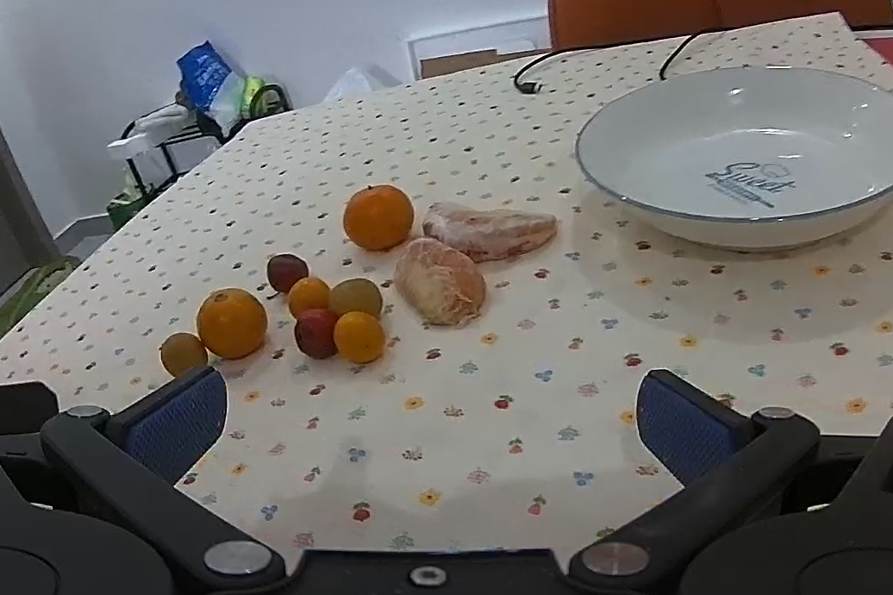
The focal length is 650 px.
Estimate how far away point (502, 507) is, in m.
0.209
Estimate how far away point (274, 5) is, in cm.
199.6
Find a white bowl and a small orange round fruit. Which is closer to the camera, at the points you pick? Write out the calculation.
White bowl: pixel (752, 160), depth ≈ 36.0 cm
Small orange round fruit: pixel (230, 324), depth ≈ 32.2 cm
Comparison: 32.2 < 36.0
Closer to the camera: small orange round fruit
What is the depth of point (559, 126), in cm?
49.3
